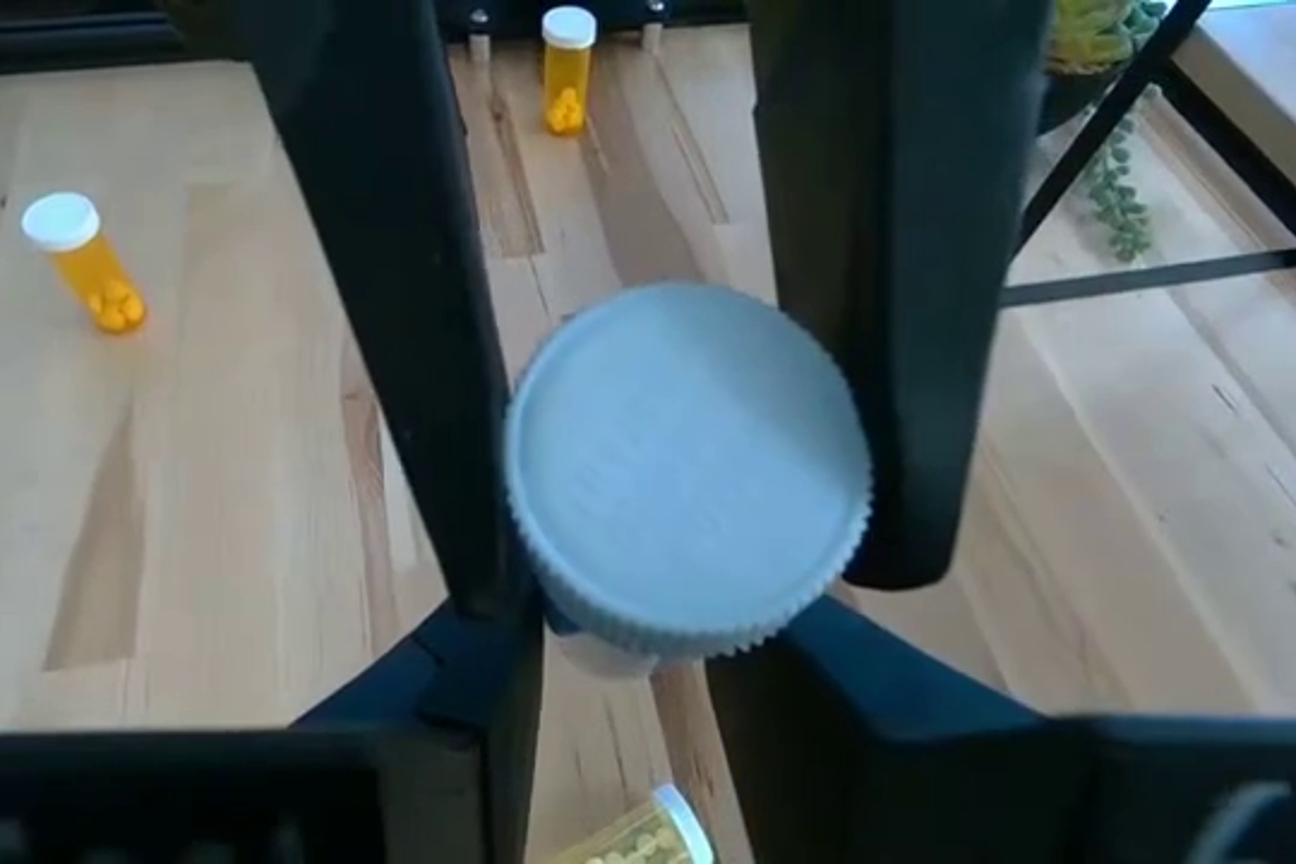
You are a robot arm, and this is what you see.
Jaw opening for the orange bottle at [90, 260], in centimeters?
roughly 2.5 cm
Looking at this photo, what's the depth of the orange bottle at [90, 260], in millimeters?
Looks like 315 mm.
